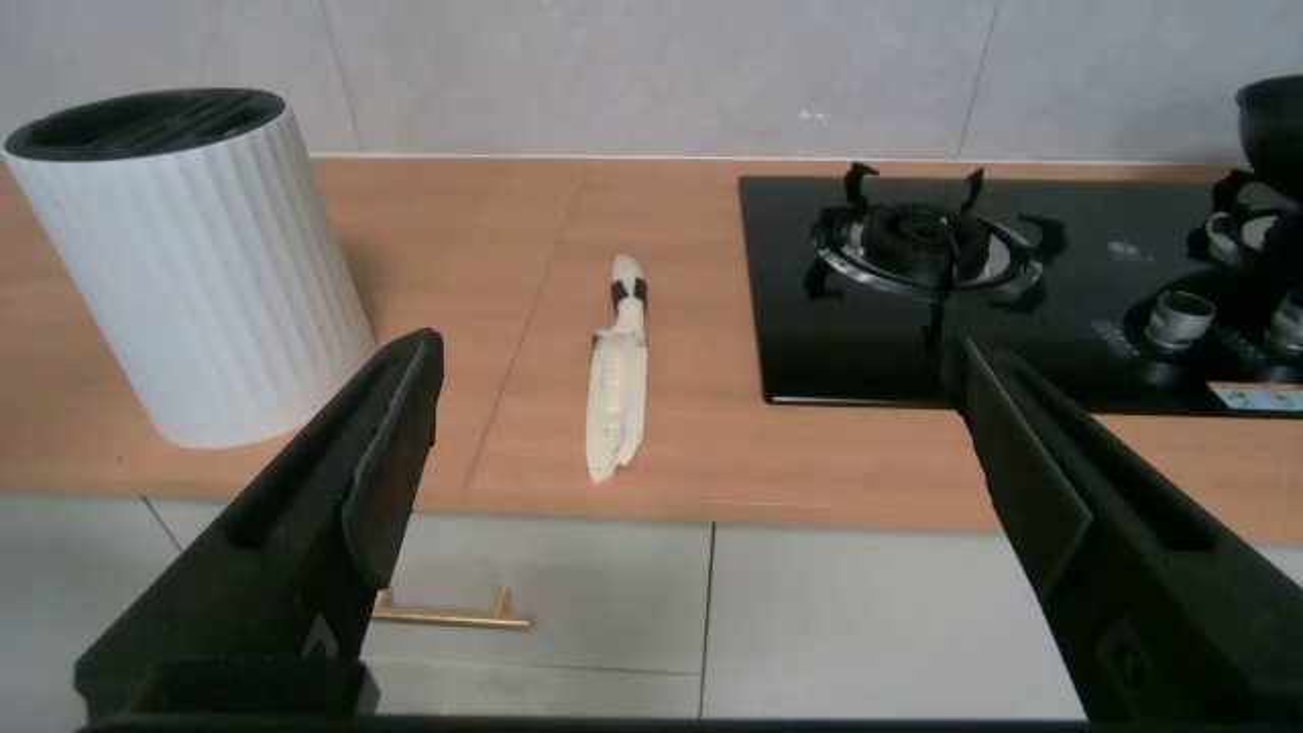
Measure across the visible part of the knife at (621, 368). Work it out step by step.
Real span: about 4.1 cm
Endpoints: (590, 367), (645, 370)
Span in pixels = sqrt((645 - 590)^2 + (370 - 367)^2) = 55 px
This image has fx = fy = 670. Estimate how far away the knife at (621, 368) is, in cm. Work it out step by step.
Distance from the camera = focal length * real span / span in pixels = 670 * 4.1 / 55 = 49.9 cm
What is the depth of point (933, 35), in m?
0.76
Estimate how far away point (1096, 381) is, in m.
0.50
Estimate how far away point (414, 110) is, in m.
0.87
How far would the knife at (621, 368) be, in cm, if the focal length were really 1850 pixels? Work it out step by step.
Distance from the camera = focal length * real span / span in pixels = 1850 * 4.1 / 55 = 137.9 cm
